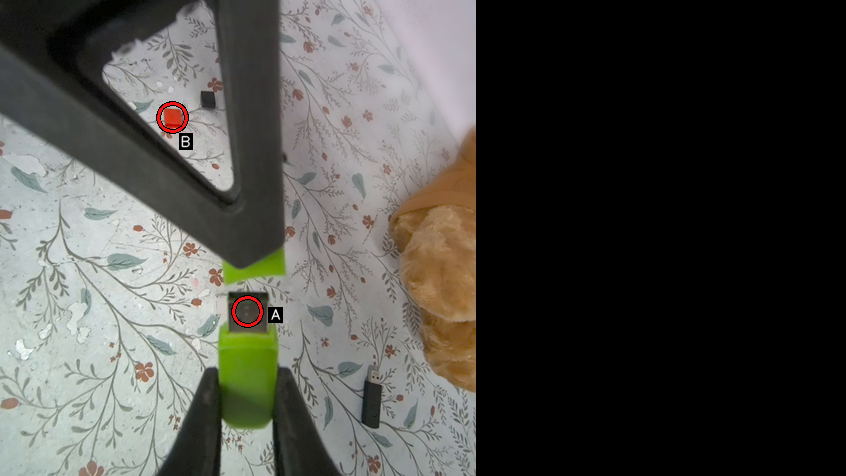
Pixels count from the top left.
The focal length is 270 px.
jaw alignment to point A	0 millimeters to the left; 30 millimeters up
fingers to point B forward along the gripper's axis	224 millimeters
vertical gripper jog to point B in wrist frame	65 millimeters up
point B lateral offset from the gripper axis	77 millimeters to the left
